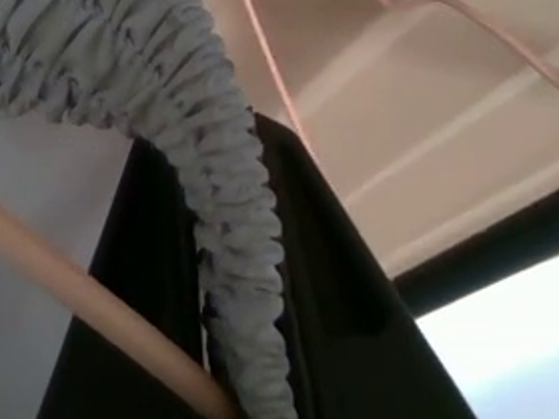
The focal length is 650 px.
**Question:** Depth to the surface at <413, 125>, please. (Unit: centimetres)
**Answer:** 68.8

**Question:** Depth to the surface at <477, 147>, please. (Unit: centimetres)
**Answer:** 76.7

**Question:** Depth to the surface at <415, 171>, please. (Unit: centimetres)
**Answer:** 78.1

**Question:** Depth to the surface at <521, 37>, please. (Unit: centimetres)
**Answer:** 59.3

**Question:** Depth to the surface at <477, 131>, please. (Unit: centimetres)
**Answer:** 73.5

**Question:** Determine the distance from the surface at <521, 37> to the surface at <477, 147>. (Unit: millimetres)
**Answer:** 191

